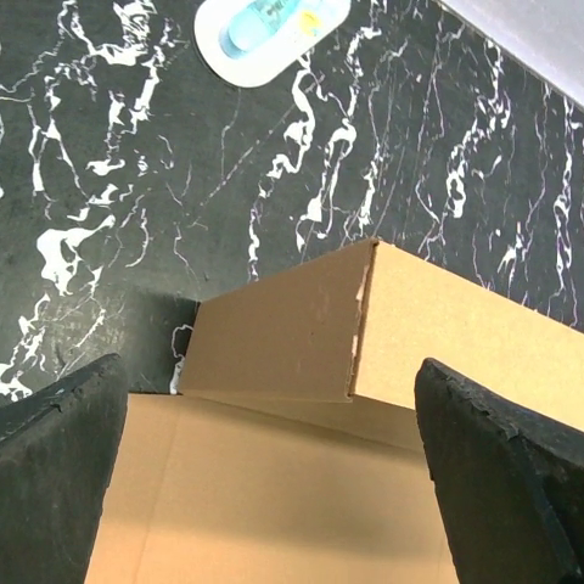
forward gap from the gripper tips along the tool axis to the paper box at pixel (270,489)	4.8 centimeters.
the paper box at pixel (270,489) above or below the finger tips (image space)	Below.
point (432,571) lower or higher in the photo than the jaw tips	Lower.
